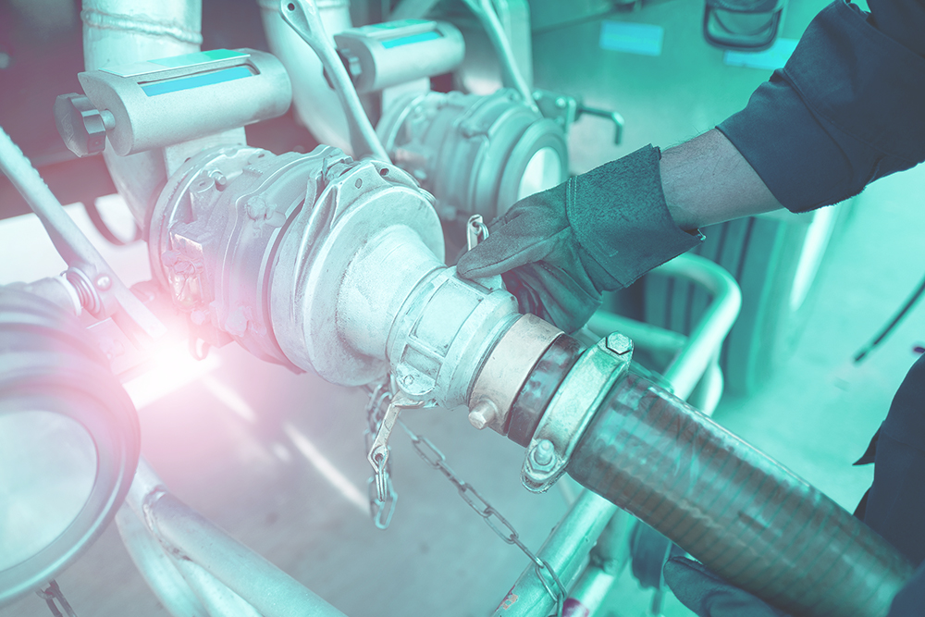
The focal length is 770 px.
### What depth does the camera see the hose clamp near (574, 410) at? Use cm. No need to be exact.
Roughly 62 centimeters from the viewpoint.

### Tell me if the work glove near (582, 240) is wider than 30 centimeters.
no

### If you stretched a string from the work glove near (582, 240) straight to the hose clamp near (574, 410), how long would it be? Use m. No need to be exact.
Around 0.18 meters, point to point.

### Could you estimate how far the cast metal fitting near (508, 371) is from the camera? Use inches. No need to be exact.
The cast metal fitting near (508, 371) sits about 25 inches away.

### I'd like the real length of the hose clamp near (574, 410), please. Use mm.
Maybe 146 millimeters.

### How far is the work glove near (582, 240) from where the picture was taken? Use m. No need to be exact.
It's roughly 0.73 meters from the lens.

